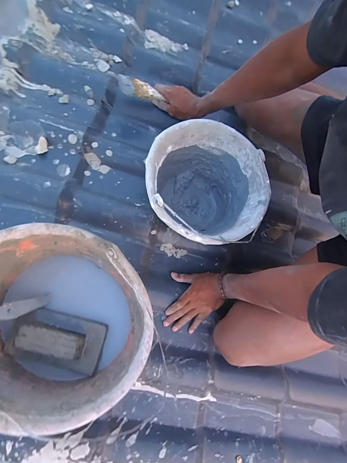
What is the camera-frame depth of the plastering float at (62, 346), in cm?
39.6
